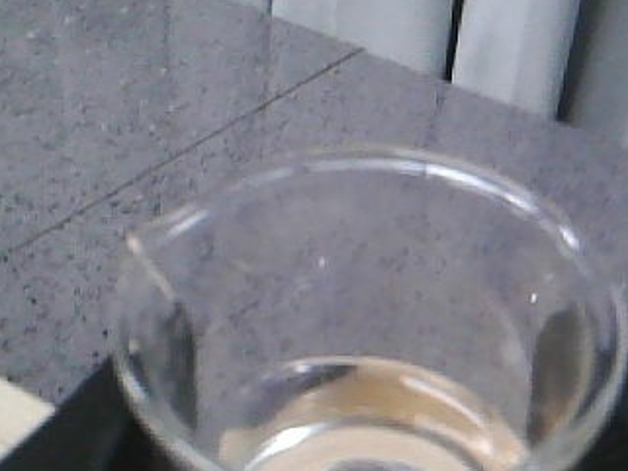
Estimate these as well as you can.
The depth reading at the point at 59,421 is 9.3 cm.
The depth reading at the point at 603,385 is 9.4 cm.
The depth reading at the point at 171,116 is 46.1 cm.
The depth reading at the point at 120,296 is 10.3 cm.
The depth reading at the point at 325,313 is 11.9 cm.
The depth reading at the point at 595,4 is 48.2 cm.
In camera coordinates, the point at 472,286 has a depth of 11.4 cm.
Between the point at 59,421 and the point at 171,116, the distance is 37.9 cm.
